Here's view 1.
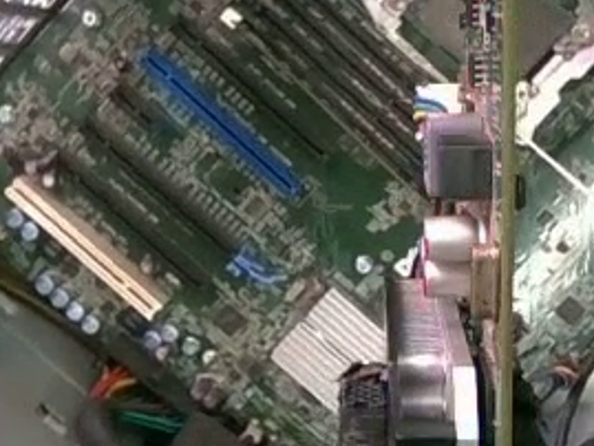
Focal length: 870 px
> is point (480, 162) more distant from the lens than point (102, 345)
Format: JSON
{"result": false}
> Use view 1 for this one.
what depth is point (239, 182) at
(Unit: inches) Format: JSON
{"result_in": 15.7}
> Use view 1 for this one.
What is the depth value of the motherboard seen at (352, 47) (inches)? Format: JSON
{"result_in": 15.1}
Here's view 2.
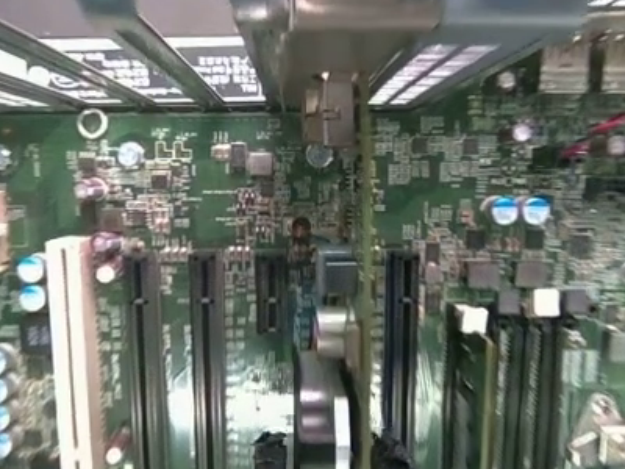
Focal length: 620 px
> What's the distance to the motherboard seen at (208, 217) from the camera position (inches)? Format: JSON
{"result_in": 7.6}
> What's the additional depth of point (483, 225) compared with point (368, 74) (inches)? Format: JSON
{"result_in": 2.8}
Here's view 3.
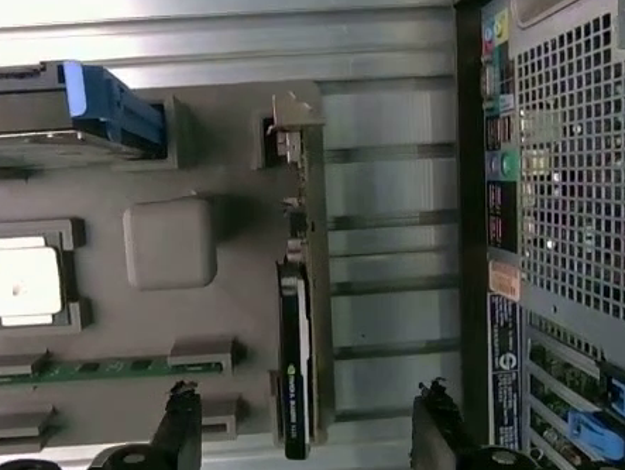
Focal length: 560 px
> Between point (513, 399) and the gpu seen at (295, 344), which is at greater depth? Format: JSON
{"result": "point (513, 399)"}
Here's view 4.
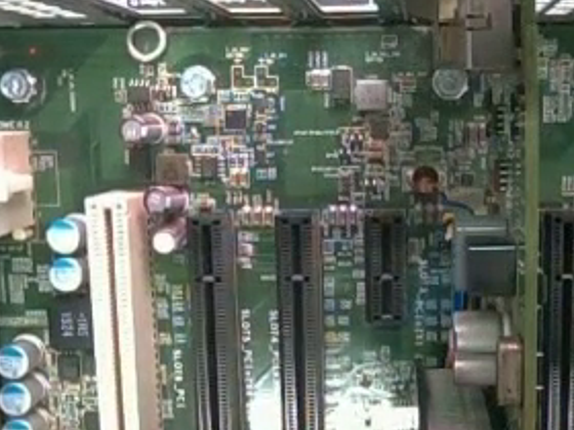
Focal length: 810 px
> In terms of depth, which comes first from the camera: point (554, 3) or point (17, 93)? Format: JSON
{"result": "point (554, 3)"}
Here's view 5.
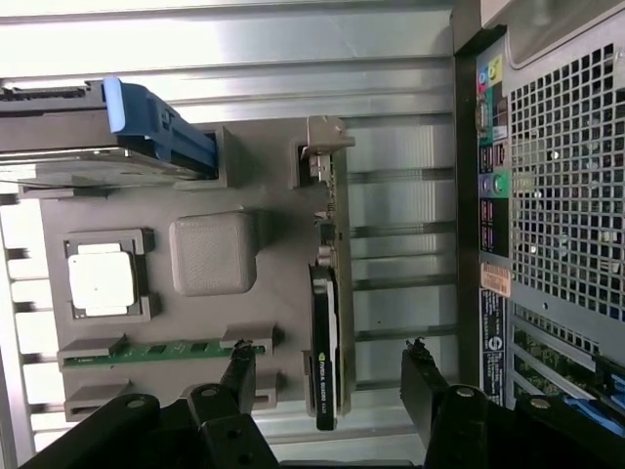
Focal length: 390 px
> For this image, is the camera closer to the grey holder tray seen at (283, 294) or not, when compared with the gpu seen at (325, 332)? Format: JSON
{"result": false}
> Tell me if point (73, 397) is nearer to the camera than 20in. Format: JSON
{"result": true}
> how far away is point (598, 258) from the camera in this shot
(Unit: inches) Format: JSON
{"result_in": 6.4}
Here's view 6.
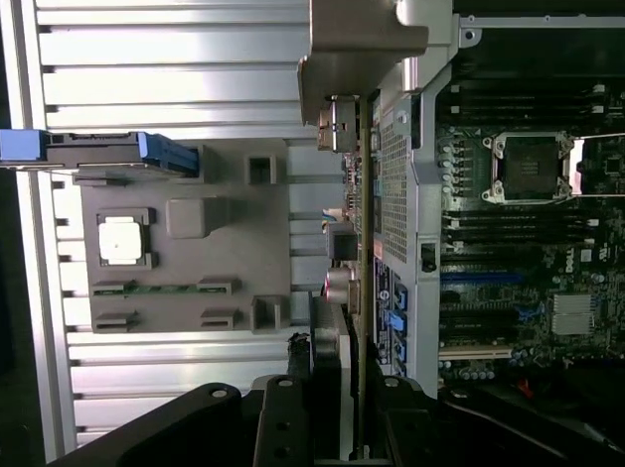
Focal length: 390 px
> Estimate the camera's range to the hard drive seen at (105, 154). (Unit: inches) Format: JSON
{"result_in": 10.4}
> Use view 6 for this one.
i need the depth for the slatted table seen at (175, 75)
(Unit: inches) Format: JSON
{"result_in": 16.1}
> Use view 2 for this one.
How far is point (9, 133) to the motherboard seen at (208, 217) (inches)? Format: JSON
{"result_in": 2.6}
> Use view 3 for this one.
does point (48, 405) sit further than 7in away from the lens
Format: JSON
{"result": true}
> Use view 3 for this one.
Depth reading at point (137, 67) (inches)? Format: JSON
{"result_in": 12.4}
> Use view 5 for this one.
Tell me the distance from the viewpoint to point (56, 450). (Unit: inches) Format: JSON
{"result_in": 3.0}
